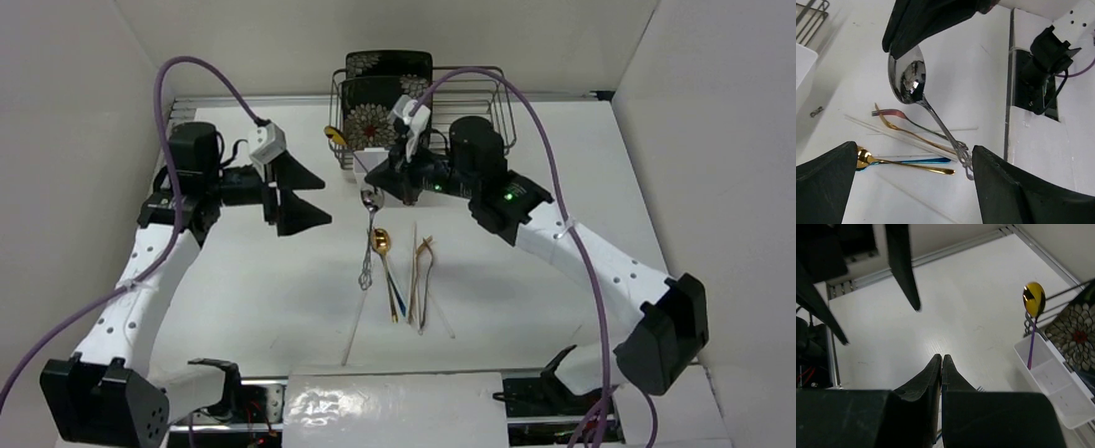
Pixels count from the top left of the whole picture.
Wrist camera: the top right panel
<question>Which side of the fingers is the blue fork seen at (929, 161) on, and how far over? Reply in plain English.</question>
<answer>The off-center distance of the blue fork seen at (929, 161) from the gripper centerline is 17 mm to the right.</answer>
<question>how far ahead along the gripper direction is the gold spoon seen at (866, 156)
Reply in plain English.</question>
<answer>Counting only the direction the gripper points, the gold spoon seen at (866, 156) is ahead of the jaw tips by 143 mm.</answer>
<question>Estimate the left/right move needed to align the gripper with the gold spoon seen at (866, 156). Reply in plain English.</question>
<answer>Measured sideways from the fingers, the position of the gold spoon seen at (866, 156) is 98 mm to the left.</answer>
